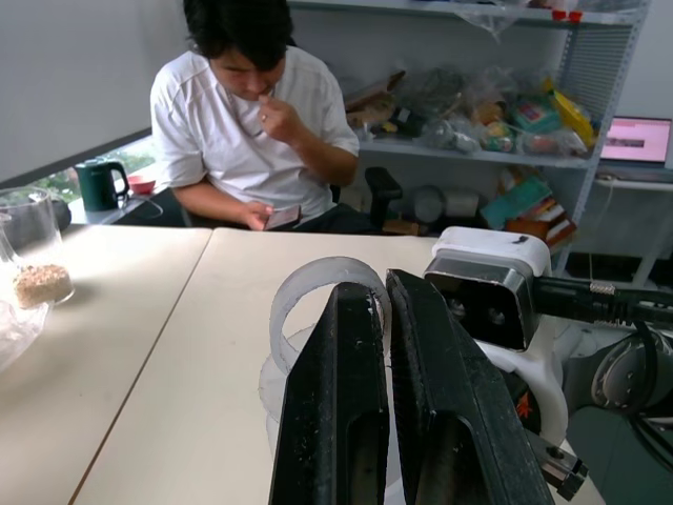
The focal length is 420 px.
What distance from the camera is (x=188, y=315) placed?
1.541 feet

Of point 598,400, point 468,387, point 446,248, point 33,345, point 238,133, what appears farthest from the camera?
point 238,133

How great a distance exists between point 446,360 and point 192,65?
0.983 meters

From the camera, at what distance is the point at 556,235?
56.73 inches

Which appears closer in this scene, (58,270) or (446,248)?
(446,248)

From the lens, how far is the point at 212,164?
0.971 meters

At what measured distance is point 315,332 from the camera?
0.254 feet

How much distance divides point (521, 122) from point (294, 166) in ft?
2.999

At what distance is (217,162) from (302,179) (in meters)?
0.204

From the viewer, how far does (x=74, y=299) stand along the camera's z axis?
0.477 metres

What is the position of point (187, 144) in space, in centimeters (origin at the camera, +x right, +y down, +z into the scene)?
(-33.8, -25.0, 94.4)

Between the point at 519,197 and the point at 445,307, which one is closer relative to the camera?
the point at 445,307

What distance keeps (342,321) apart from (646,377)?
25.6 centimetres

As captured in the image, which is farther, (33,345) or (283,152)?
(283,152)

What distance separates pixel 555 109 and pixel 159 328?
151.0 cm

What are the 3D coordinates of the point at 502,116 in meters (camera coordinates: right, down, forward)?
(0.591, -0.495, 1.480)

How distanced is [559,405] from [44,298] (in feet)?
1.649

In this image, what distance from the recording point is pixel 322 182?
1.065 metres

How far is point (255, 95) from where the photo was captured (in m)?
0.891

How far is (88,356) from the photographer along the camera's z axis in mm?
399

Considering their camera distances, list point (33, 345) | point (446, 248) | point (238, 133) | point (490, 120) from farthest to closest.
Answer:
point (490, 120) → point (238, 133) → point (33, 345) → point (446, 248)

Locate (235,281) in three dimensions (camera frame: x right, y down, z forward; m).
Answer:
(-0.132, 0.035, 0.541)

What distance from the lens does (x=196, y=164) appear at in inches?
38.19
